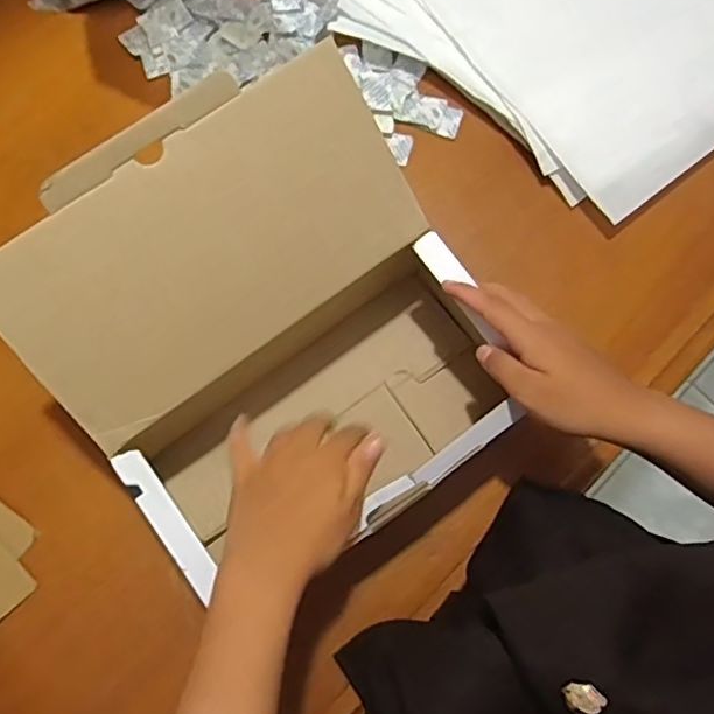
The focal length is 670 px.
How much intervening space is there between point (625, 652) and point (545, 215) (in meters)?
0.43

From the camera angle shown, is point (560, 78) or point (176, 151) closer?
point (176, 151)

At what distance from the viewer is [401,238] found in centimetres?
48.4

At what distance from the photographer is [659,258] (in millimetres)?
590

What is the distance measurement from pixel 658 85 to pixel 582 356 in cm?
32.7

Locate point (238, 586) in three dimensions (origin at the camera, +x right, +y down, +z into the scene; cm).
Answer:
(-6.7, 13.1, 37.6)

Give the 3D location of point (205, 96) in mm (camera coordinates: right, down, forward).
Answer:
(-93, -160, 409)

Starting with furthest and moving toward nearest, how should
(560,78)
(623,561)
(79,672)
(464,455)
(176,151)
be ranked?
(560,78), (79,672), (464,455), (176,151), (623,561)

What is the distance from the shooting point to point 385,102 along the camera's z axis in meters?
0.60

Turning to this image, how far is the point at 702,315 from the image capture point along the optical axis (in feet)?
1.92

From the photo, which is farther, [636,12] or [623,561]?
[636,12]

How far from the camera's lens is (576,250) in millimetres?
592

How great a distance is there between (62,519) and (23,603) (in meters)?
0.07

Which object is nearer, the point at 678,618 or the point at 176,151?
the point at 678,618

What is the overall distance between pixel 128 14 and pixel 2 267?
0.35 meters

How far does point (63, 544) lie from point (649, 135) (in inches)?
24.11

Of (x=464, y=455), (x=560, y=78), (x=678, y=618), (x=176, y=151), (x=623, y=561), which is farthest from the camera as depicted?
(x=560, y=78)

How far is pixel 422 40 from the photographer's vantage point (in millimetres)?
600

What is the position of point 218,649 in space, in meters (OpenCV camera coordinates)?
(-0.074, 0.157, 0.354)

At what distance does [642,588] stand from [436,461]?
0.20 meters

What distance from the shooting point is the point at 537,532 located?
446mm

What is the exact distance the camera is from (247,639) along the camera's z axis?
35.7cm

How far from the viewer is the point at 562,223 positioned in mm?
597
